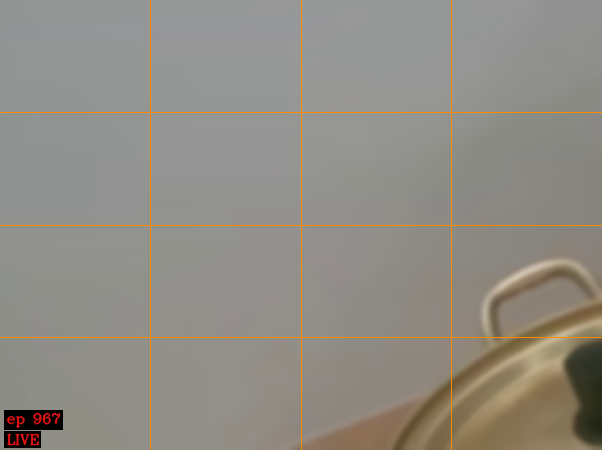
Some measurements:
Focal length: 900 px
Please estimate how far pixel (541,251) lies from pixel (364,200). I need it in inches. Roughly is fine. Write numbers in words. four inches
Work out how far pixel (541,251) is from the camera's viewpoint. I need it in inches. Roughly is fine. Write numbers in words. eighteen inches
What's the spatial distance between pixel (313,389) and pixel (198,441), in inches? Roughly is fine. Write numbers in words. three inches
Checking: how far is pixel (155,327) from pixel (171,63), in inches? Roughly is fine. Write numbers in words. five inches
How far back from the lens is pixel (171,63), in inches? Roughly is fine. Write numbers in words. seventeen inches
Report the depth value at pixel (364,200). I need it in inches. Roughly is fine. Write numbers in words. eighteen inches
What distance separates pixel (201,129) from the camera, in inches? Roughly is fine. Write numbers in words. seventeen inches
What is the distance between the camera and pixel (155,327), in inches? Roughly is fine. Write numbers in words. nineteen inches
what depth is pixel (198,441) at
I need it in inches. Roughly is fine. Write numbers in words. twenty inches
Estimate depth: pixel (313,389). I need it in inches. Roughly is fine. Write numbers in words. nineteen inches
